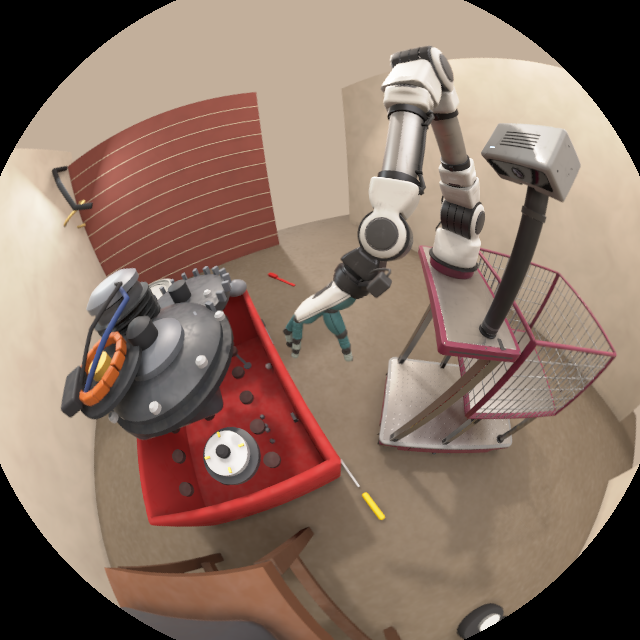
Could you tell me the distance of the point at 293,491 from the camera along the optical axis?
0.544m

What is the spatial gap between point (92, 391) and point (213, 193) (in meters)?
2.711

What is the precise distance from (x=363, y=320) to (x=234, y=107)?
302.8 centimetres

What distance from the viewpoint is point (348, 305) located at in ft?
1.068

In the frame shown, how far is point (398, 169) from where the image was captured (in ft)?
0.713

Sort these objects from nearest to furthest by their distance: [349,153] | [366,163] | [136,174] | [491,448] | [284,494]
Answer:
1. [284,494]
2. [491,448]
3. [136,174]
4. [366,163]
5. [349,153]

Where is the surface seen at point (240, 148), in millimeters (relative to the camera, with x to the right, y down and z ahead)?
(-1019, -2199, 1947)

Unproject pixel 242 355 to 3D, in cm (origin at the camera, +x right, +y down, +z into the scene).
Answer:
(-56.6, 25.9, 145.9)

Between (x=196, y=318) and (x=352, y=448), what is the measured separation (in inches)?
38.33

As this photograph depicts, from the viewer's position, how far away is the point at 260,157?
2.148 m

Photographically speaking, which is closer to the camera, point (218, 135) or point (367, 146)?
point (218, 135)

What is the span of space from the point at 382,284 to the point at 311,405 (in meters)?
1.109

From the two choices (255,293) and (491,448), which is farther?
(255,293)

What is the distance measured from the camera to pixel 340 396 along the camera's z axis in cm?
121.4

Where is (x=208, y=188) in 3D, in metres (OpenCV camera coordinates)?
(-1.429, -1.686, 2.081)

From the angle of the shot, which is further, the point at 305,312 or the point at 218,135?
the point at 218,135

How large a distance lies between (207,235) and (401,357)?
108.59 inches

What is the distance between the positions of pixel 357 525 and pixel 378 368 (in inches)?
38.09

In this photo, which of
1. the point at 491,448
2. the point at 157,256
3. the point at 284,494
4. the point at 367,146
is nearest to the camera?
the point at 284,494

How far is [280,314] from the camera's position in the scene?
1.828m

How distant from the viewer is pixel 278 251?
2.877 meters

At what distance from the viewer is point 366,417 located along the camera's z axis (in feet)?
3.592

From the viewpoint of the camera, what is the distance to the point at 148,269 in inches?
87.00
